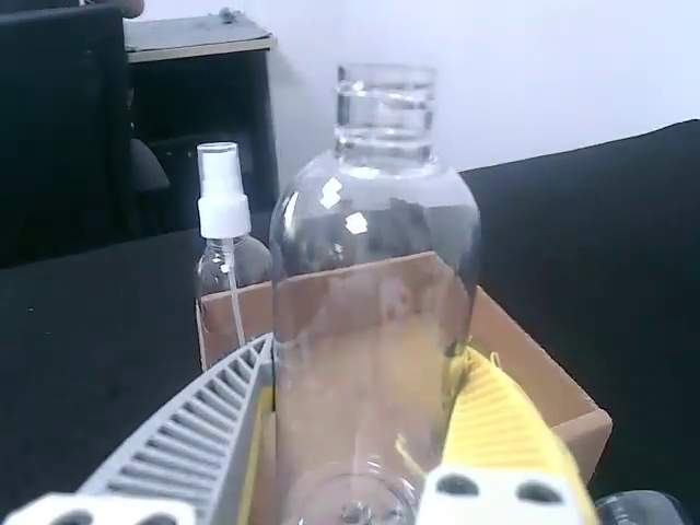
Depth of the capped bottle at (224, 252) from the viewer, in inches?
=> 9.4 in.
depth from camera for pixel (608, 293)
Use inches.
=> 14.8 in.
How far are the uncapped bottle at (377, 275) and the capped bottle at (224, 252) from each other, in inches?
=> 6.5 in.
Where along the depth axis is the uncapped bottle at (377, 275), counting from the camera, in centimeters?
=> 8.7 cm.
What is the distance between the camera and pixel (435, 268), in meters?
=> 0.089 m.
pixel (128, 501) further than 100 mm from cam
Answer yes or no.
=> No.
